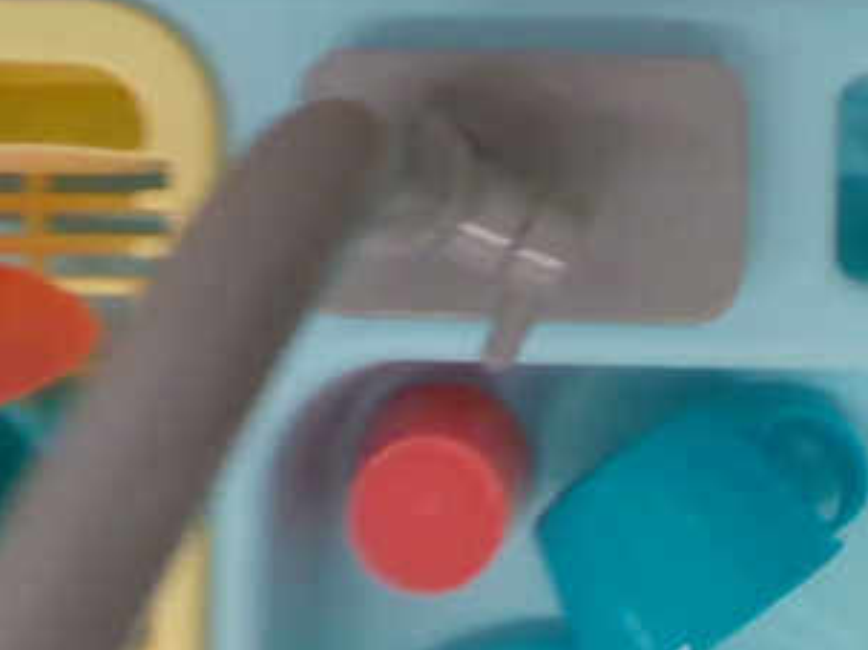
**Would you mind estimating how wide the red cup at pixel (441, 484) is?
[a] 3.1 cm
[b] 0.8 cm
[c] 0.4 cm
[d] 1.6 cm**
[a]

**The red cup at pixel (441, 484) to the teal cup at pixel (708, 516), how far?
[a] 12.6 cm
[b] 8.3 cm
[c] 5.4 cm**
[c]

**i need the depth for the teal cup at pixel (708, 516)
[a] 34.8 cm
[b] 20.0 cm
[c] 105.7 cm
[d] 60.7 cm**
[a]

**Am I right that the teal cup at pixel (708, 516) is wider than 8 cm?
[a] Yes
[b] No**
[b]

